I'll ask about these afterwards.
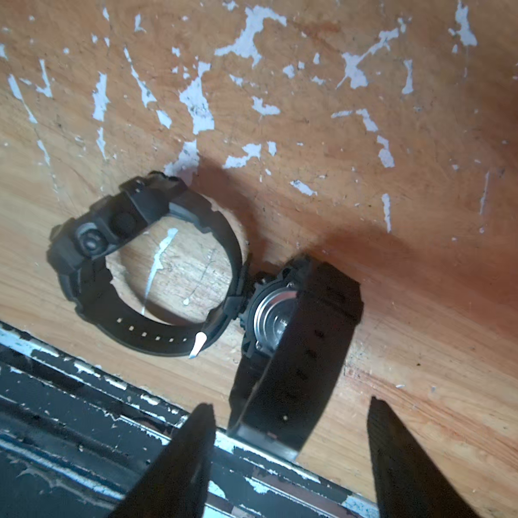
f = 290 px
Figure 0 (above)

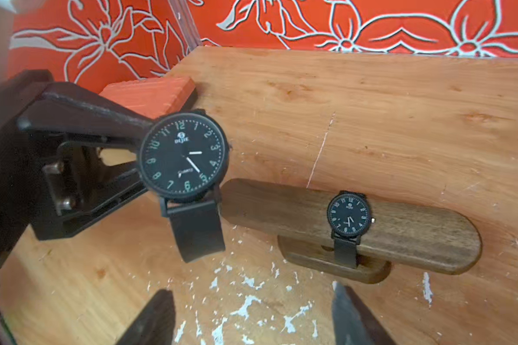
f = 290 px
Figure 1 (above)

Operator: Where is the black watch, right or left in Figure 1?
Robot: right
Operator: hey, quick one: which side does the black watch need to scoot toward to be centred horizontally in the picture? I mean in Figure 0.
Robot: right
